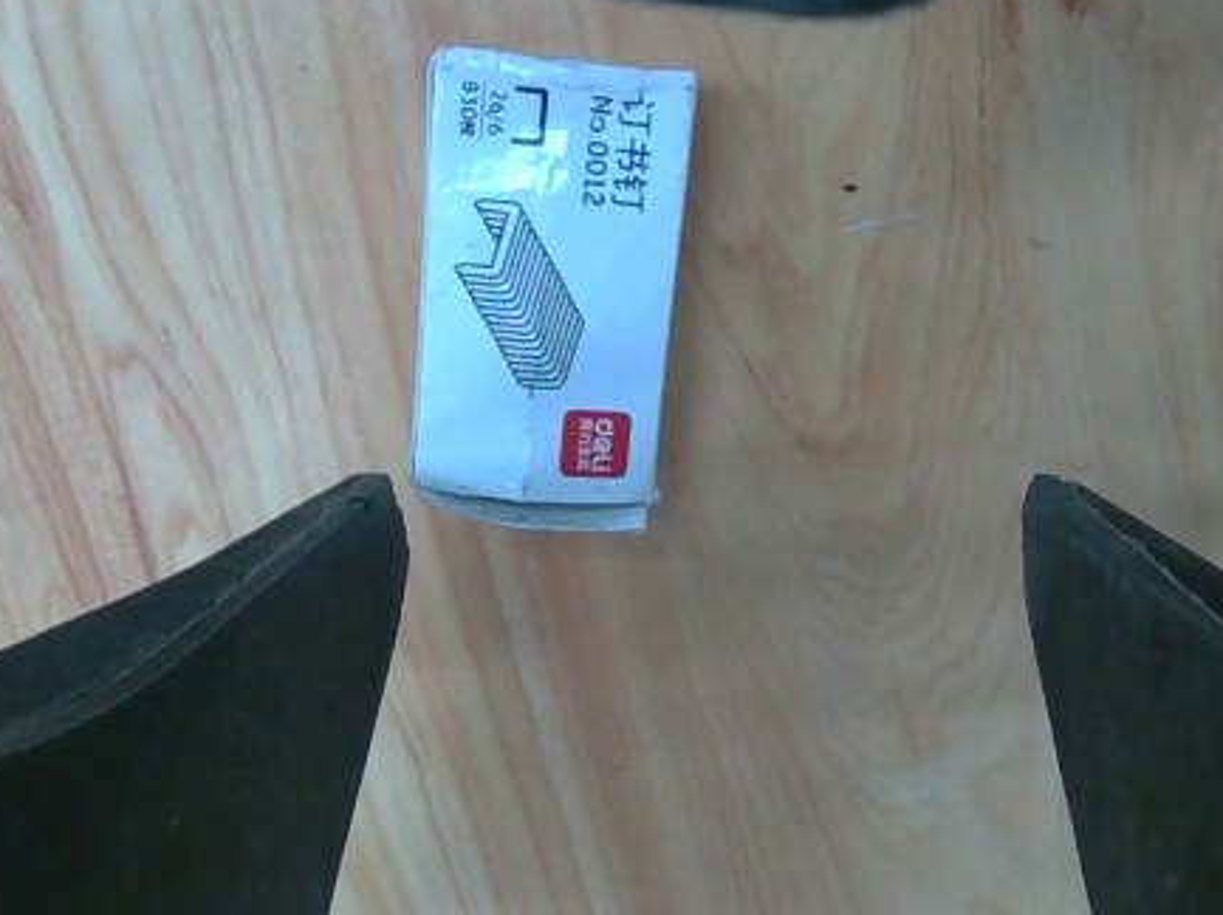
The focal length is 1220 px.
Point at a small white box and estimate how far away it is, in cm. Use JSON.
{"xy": [555, 134], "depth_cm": 14.2}
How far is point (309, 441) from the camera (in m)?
0.167
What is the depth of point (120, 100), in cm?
15.6
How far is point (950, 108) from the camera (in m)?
0.158
